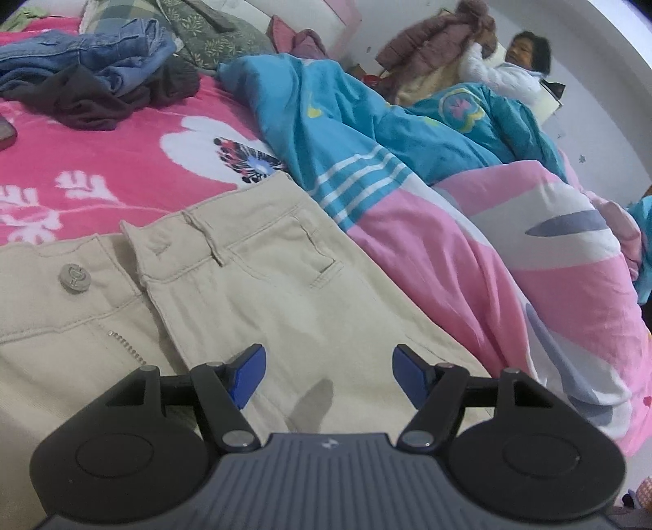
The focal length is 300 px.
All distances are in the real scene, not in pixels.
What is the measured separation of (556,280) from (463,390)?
0.369m

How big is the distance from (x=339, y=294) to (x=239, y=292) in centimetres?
8.9

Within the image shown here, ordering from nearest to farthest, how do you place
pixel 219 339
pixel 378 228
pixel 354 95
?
1. pixel 219 339
2. pixel 378 228
3. pixel 354 95

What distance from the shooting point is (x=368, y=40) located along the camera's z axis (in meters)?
1.367

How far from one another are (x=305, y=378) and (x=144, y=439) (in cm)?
11.9

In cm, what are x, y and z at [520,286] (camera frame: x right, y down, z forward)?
(27.2, 0.9, 37.3)

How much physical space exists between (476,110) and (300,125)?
0.469 metres

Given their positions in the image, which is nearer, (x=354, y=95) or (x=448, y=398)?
(x=448, y=398)

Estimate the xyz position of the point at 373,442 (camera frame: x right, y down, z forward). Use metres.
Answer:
(0.010, 0.037, 0.062)

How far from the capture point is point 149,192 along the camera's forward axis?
203 millimetres

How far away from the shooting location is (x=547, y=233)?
34.5 centimetres

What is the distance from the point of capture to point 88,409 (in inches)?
2.30

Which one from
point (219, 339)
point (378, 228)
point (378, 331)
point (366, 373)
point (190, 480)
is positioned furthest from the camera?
point (378, 228)

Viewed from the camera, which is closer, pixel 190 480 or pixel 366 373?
pixel 190 480

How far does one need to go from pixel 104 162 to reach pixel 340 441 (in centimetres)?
25.5

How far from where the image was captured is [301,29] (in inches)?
33.04

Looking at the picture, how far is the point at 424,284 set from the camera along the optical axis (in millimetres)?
358

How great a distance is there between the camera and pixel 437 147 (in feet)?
1.784

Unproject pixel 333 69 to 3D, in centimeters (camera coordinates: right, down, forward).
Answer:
(1.0, -43.0, 51.9)

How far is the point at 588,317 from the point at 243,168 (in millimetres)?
487

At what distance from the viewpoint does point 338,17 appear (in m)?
0.942

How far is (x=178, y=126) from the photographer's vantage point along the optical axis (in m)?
0.302

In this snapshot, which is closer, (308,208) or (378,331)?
(378,331)
